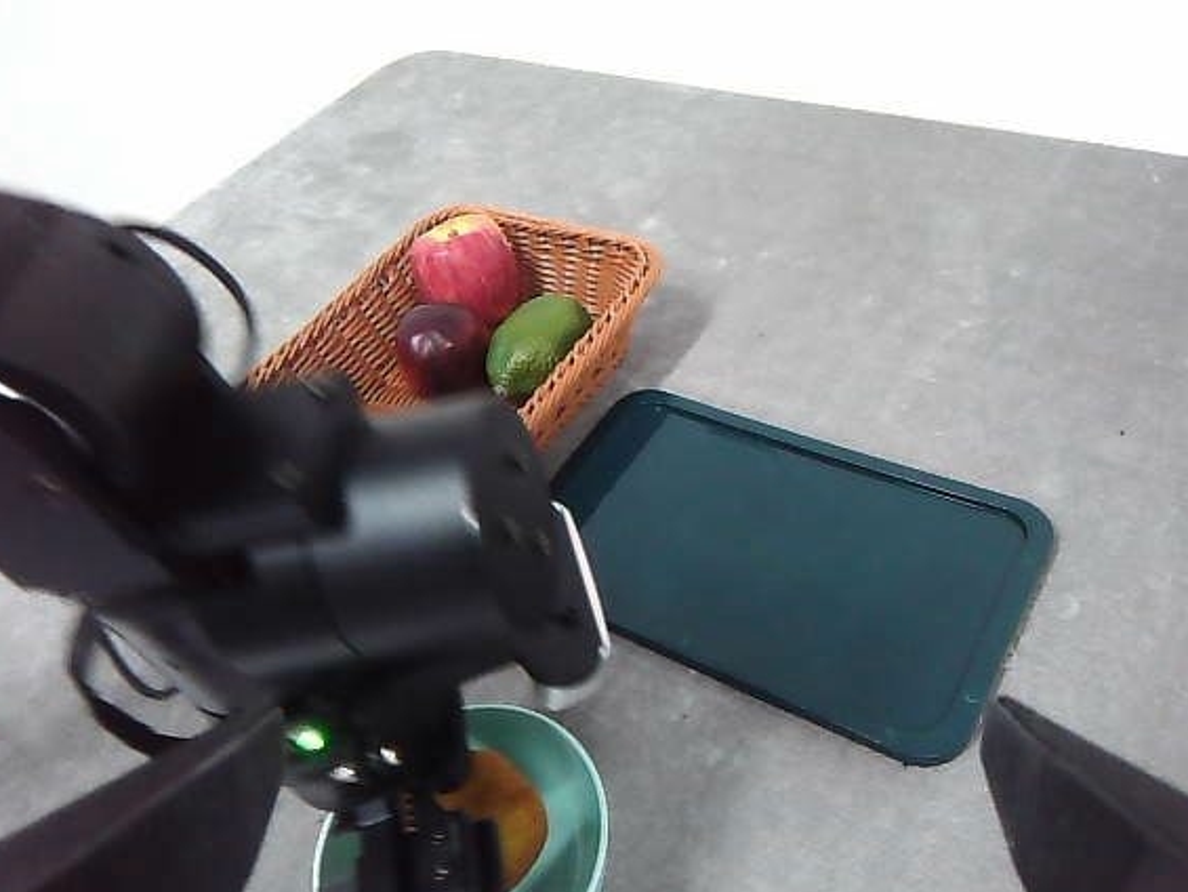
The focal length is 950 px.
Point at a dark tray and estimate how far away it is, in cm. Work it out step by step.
Location: (852, 588)
Opposite edges: (566, 464), (1008, 650)
Apparent span = sqrt((1008 - 566)**2 + (650 - 464)**2) = 480 px
True span ~ 26.7 cm
Distance from the camera = focal length * true span / apparent span = 950 * 26.7 / 480 = 52.8 cm
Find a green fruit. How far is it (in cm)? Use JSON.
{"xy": [547, 325], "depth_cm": 57.8}
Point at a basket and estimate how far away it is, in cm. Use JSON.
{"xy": [608, 272], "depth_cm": 62.4}
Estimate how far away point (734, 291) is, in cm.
66.6
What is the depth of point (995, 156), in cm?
72.2
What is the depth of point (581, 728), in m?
0.466
